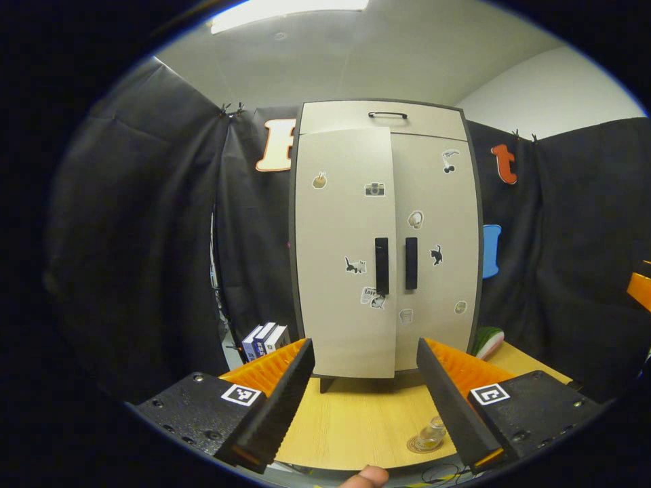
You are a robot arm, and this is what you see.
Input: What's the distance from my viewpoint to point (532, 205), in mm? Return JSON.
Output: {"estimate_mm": 715}
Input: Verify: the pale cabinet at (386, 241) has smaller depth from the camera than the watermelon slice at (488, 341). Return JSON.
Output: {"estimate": true}
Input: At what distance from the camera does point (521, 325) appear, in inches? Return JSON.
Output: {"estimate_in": 27.6}
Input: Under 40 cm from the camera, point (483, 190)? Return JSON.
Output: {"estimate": false}
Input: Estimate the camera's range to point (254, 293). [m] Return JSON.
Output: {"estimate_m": 0.915}
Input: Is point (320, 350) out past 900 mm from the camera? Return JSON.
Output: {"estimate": false}
